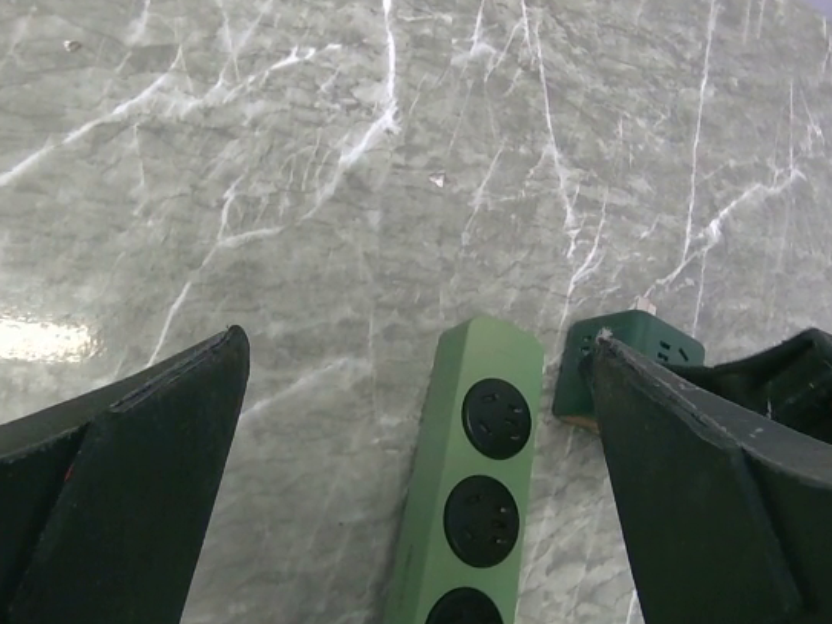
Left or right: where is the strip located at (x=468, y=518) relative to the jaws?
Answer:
right
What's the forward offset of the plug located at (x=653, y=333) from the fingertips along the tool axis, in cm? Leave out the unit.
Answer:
9.3
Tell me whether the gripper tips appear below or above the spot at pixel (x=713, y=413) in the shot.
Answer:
above
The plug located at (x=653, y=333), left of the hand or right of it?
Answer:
right
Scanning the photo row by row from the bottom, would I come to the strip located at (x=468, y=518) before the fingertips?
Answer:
yes
